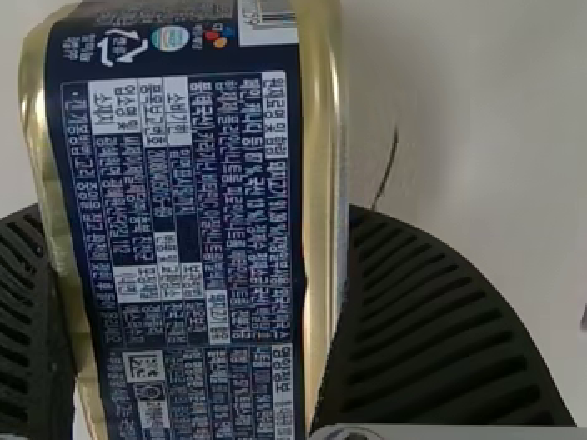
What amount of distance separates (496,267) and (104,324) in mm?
125

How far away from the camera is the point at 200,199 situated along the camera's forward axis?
0.312 feet

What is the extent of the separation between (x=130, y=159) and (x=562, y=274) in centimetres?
14.7

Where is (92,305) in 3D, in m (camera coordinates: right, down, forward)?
(-0.032, 0.014, 0.102)

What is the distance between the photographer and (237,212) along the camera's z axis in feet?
0.32

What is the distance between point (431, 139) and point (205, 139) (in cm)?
9.2

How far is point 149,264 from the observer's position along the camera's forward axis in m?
0.10

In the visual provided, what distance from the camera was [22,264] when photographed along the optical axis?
101mm

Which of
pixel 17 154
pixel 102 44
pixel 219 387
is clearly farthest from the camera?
pixel 17 154

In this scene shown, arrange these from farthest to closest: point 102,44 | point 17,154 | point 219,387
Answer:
point 17,154, point 219,387, point 102,44

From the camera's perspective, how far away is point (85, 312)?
0.335 feet

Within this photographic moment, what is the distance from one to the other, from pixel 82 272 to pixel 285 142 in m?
0.04

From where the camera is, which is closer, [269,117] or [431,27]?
[269,117]

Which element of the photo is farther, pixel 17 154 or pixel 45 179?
pixel 17 154

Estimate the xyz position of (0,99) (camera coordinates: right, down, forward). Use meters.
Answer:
(-0.068, -0.028, 0.148)

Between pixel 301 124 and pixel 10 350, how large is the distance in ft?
0.16

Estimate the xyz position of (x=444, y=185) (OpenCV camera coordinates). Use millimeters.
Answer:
(40, -9, 176)

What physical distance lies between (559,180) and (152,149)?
129 millimetres

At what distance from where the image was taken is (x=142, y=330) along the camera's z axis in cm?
10.4

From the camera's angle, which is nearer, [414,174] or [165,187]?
[165,187]

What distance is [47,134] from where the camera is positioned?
8.9cm

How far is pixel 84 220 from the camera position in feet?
0.31

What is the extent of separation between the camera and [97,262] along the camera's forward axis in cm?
9.8
